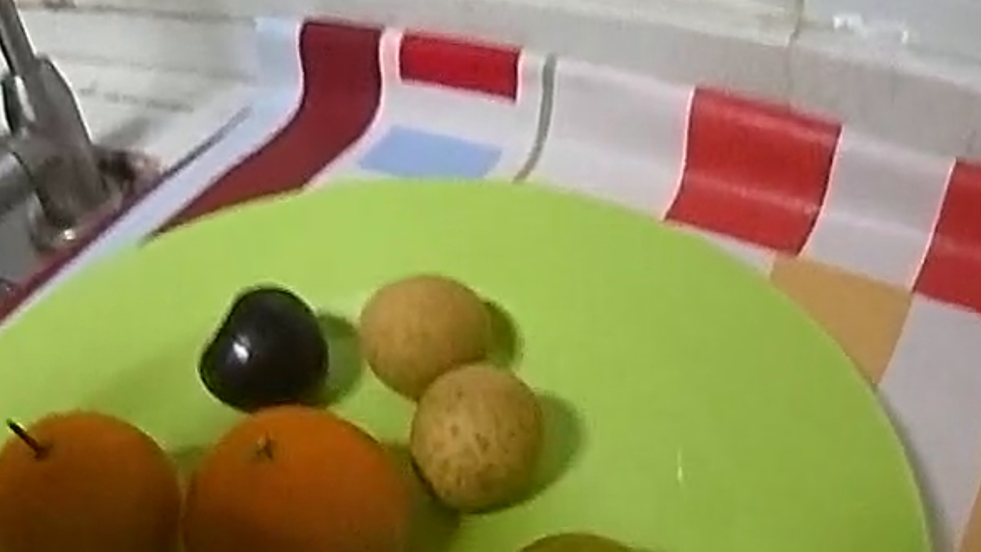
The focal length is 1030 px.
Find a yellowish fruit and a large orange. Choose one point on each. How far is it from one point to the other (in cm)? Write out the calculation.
Yellowish fruit: at (475, 442), depth: about 18.9 cm
Large orange: at (298, 511), depth: about 17.1 cm
Offset across the image: about 3.2 cm
Depth offset = 18.9 - 17.1 = 1.8 cm
Straight-line distance = sqrt(offset across the image^2 + depth offset^2) = sqrt(3.2^2 + 1.8^2) = 3.7 cm
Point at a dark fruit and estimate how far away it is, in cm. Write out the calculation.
Location: (269, 352)
Opposite edges: (220, 325), (323, 387)
Apparent size = sqrt((323 - 220)^2 + (387 - 325)^2) = 120 px
True size: about 2.6 cm
Depth = focal length * true size / apparent size = 1030 * 2.6 / 120 = 22.3 cm
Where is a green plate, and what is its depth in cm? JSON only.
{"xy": [716, 435], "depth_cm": 19.6}
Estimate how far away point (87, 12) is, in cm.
38.8
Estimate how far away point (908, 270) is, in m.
0.238
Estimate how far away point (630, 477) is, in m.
0.198
